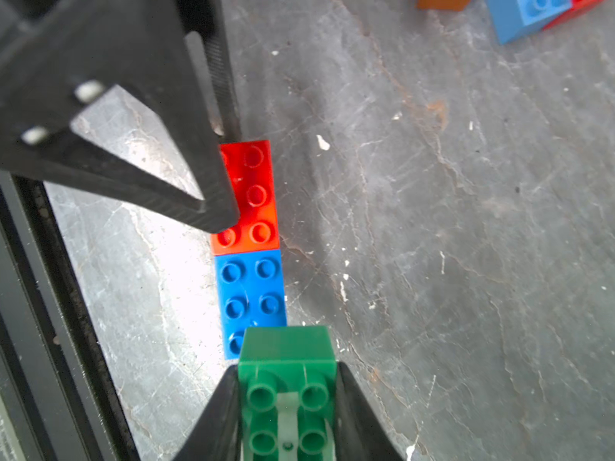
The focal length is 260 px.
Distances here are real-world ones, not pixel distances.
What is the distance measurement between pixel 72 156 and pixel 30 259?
0.150m

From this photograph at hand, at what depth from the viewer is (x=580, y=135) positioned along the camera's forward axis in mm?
201

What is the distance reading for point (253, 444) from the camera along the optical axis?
8.1cm

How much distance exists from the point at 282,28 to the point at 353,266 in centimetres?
15.8

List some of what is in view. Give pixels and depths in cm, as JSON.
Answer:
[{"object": "green brick", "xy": [284, 351], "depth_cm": 8.6}]

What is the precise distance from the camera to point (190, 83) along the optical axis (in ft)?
0.209

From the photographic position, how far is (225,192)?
94mm

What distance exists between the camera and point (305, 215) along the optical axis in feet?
0.591

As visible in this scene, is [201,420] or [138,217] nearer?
[201,420]

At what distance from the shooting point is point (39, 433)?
0.536 feet

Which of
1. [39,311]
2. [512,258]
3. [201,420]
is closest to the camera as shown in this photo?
[201,420]

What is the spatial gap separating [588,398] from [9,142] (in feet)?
1.154

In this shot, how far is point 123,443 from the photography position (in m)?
0.175

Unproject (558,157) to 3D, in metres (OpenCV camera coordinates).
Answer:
(0.178, -0.049, 0.200)

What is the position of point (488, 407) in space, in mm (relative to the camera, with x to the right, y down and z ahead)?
(133, 123, 205)

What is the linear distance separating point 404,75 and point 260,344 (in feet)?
0.607

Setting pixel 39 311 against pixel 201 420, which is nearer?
pixel 201 420

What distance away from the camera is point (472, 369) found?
0.201 metres
